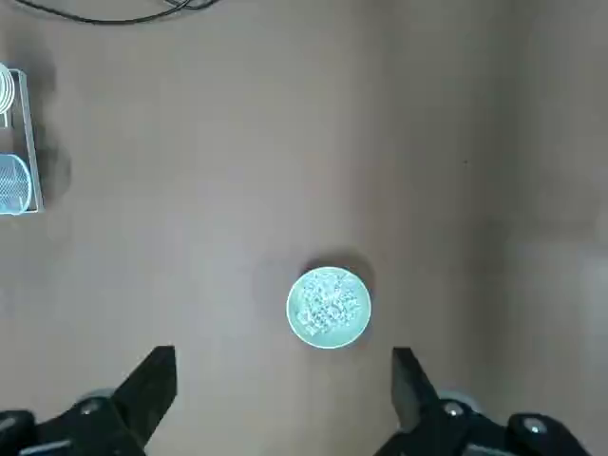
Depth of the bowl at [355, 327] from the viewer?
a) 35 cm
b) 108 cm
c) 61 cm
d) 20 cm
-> c
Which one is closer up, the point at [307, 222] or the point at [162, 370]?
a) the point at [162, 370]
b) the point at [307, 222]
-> a
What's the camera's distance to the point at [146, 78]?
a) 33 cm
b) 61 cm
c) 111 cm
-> b
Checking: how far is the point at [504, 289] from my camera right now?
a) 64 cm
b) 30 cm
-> a
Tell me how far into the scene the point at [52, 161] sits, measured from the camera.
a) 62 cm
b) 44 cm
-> a
